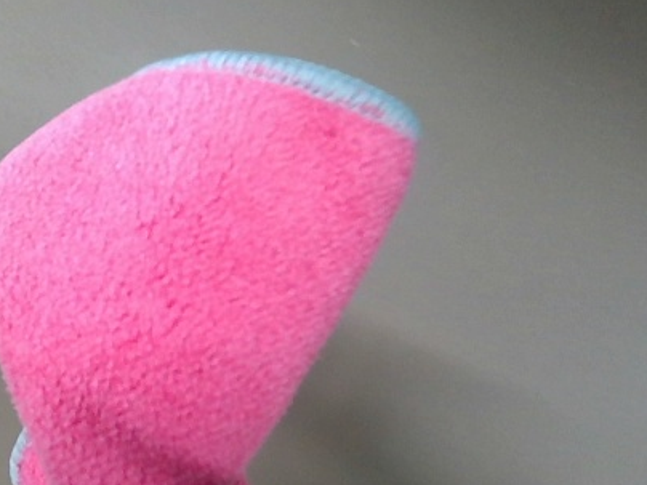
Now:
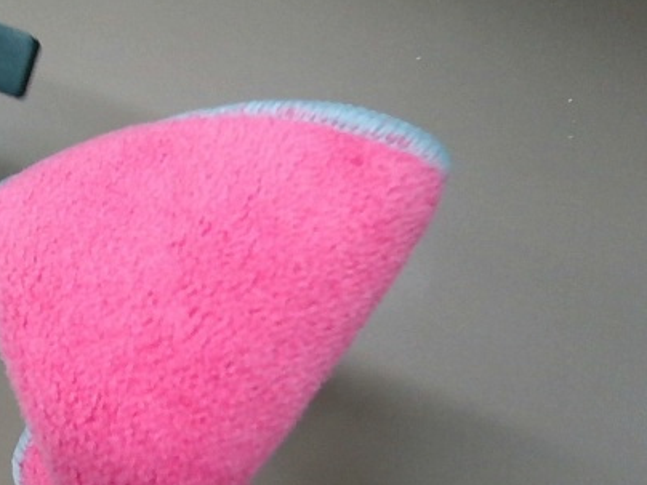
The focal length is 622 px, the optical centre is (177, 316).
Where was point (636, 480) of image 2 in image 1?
[379, 409]
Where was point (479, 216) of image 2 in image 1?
hidden
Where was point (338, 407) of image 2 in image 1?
hidden
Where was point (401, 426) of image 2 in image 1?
hidden
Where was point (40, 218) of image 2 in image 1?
moved
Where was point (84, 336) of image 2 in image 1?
moved
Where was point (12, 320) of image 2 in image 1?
moved
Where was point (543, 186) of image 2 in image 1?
hidden
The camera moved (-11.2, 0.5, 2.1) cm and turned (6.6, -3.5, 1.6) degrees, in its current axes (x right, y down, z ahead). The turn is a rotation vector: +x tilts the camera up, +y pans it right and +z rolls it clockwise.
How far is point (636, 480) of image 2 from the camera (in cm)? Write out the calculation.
Match in image 1: (379, 409)
Lens distortion: too large to triangulate
Estimated depth ≈ 35.9 cm
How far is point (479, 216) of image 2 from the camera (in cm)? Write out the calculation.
Match in image 1: hidden, so can't triangulate
Estimated depth ≈ 39.3 cm
